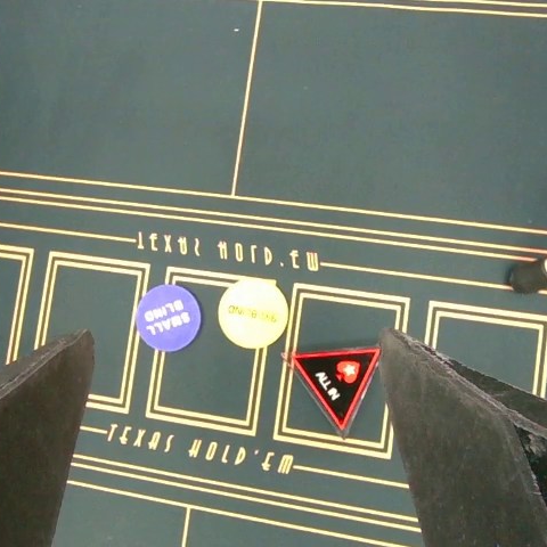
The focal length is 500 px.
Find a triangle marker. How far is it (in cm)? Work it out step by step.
Position in the image: (334, 373)
Edges: (291, 363), (363, 394)
Span in pixels = √((363 − 291)² + (394 − 363)²) = 78 px
Real span ≈ 5.2 cm
Depth = focal length × real span ÷ span in pixels = 500 × 5.2 ÷ 78 = 33.3 cm
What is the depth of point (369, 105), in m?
0.347
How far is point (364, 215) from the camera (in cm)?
34.2
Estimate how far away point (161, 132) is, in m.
0.366
